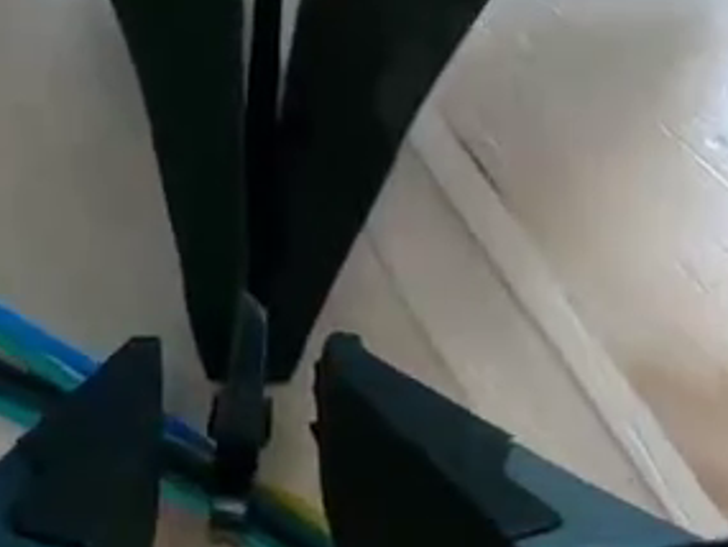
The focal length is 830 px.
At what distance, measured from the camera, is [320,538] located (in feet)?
0.368

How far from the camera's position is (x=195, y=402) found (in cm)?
11.6

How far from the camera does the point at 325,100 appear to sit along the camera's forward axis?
0.091m

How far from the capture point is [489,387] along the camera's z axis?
0.408 ft

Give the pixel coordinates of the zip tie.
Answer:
(261,39)

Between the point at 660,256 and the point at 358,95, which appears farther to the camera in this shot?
the point at 660,256

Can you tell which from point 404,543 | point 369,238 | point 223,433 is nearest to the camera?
point 404,543

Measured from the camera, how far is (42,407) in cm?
11.1

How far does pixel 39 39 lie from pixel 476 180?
73 mm

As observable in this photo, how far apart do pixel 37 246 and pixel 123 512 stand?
0.063m

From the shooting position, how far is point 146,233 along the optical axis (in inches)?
4.77

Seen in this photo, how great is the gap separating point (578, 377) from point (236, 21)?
73 millimetres

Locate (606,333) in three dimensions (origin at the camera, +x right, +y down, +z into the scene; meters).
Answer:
(0.034, 0.008, 0.130)

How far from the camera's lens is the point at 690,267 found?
13.5 centimetres

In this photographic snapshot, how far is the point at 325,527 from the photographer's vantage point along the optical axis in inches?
4.46

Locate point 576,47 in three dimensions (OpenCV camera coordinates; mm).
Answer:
(33, -37, 143)

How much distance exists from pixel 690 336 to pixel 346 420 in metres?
0.064

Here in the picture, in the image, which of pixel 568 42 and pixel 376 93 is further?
pixel 568 42
